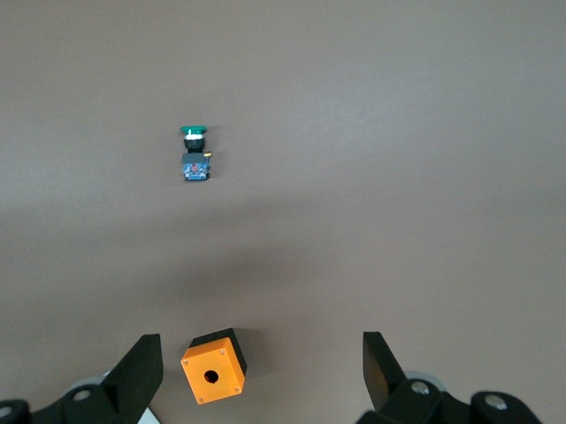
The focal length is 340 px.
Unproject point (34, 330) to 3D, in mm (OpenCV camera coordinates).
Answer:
(-425, 199, 574)

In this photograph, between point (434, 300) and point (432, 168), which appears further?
point (434, 300)

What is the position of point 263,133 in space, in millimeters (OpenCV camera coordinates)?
(-31, -117, 505)

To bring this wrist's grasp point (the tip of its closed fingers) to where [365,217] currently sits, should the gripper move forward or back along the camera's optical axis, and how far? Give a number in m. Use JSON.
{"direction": "forward", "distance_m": 0.355}

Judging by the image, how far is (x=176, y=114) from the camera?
0.506 meters

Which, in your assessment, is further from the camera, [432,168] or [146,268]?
[146,268]

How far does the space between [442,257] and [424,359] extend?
0.567 ft

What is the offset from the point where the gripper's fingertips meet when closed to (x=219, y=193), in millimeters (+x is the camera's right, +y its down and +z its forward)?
(-89, -90, 360)

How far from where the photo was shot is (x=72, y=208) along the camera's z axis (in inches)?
21.11

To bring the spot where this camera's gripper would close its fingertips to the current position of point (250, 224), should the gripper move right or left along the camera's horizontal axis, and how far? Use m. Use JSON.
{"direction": "left", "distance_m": 0.042}

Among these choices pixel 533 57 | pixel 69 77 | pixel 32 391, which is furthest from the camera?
pixel 32 391

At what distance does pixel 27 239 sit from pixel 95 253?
11.2cm

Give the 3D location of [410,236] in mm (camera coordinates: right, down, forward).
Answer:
(191, 35, 520)

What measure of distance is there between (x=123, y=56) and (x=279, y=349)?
0.511 m

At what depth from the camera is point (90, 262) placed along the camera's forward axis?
0.550 metres

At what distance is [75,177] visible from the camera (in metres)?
0.528

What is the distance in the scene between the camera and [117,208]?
0.533m

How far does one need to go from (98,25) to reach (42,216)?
305 millimetres

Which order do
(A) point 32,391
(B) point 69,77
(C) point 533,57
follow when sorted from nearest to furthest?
1. (C) point 533,57
2. (B) point 69,77
3. (A) point 32,391

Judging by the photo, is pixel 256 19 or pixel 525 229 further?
pixel 525 229

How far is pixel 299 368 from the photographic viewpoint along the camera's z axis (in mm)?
567

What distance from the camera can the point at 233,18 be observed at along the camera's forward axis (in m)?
0.479

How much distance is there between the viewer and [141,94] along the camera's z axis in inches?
19.80

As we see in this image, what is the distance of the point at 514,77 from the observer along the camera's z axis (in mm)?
475

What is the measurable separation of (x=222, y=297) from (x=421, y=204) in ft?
1.121

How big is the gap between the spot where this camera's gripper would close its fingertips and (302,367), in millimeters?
449

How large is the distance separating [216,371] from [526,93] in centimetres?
60.1
